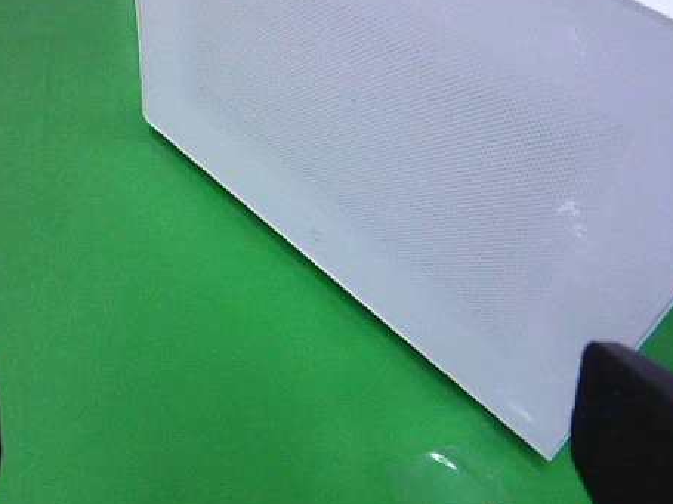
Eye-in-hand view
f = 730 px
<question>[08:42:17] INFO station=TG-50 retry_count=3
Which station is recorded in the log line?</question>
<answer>The station recorded in the log line is TG-50.</answer>
<question>The point @ [408, 138]: less than 48 centimetres from camera? Yes or no?</question>
<answer>yes</answer>
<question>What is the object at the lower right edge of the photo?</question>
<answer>It appears to be a dark, rounded finger of the gripper.</answer>
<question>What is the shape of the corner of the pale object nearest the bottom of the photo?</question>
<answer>The corner is pointed, formed where two straight edges meet.</answer>
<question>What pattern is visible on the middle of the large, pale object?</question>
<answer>A fine grid of small dots.</answer>
